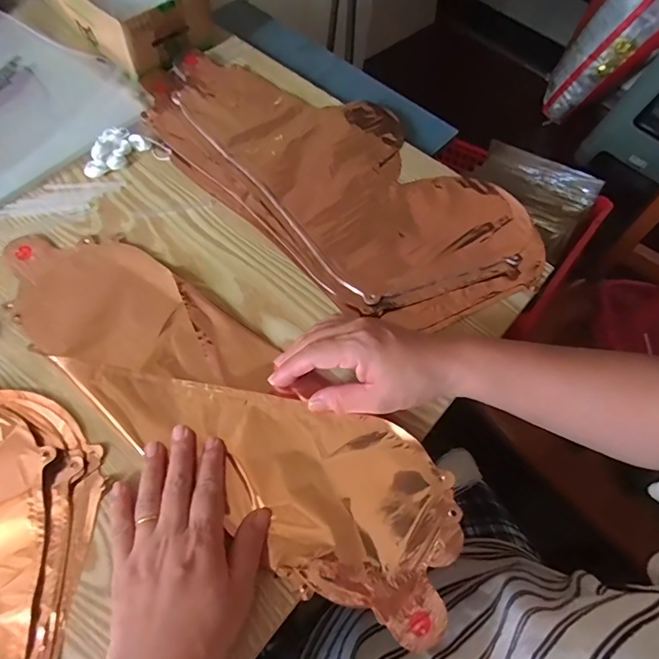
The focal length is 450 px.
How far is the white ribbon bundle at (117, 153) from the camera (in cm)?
48.5
